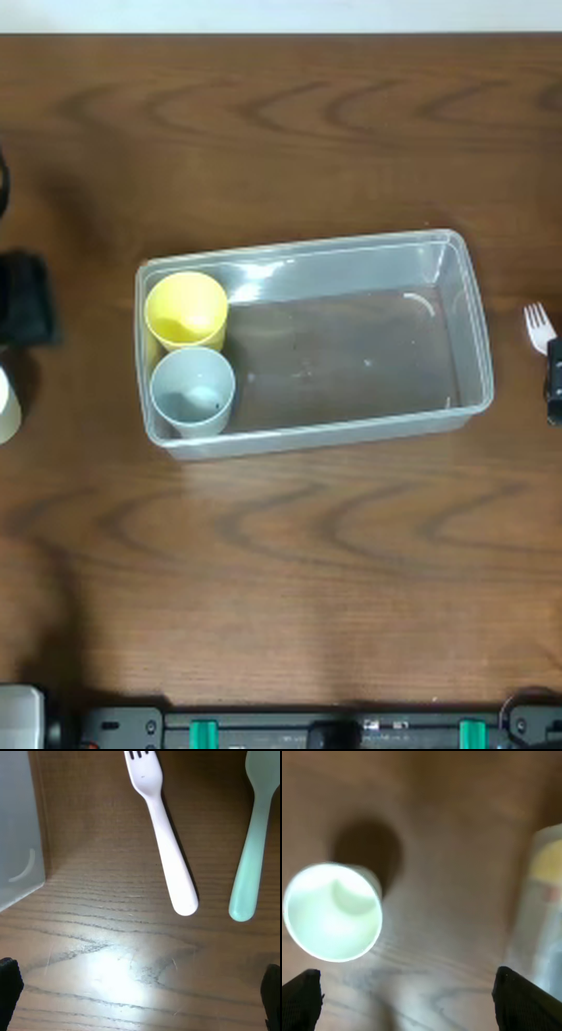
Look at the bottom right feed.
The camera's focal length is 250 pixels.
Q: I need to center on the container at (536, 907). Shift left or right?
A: Right.
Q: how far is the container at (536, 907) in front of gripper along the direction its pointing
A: Estimated 15.7 cm.
